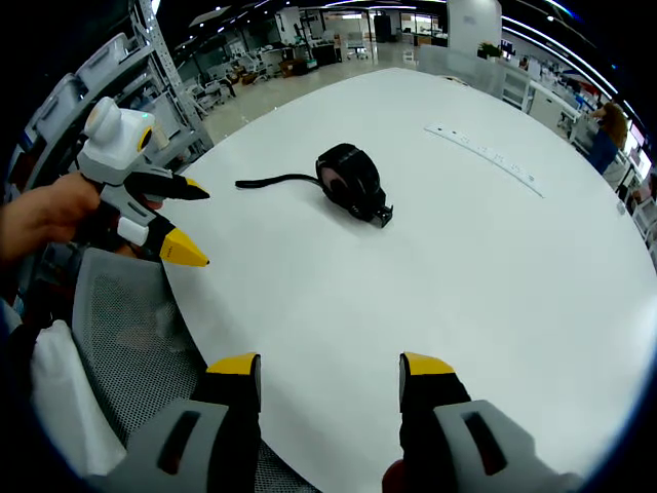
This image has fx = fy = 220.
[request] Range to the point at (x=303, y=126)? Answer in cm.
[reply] 45.4
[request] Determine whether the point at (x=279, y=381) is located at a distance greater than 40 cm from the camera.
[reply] No
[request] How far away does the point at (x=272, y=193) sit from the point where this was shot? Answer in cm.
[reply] 34.3
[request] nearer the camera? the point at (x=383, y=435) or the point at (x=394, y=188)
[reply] point at (x=383, y=435)
